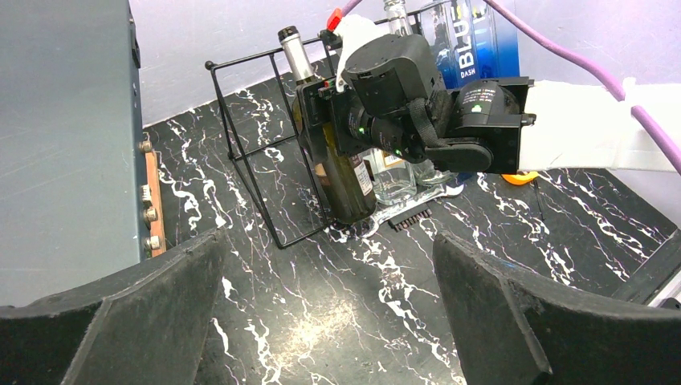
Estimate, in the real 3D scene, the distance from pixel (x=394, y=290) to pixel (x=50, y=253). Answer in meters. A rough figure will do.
0.42 m
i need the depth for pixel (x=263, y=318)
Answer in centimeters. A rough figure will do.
49 cm
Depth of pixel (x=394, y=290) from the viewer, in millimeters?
522 mm
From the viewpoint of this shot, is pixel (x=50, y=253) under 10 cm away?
no
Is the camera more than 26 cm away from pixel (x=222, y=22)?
yes
